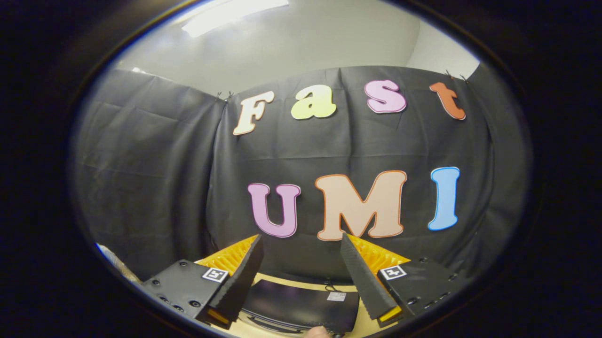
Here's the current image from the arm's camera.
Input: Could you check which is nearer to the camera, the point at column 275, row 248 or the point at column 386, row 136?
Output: point at column 386, row 136
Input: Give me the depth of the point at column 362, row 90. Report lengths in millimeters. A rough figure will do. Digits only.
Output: 619
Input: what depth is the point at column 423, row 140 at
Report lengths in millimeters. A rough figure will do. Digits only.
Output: 497
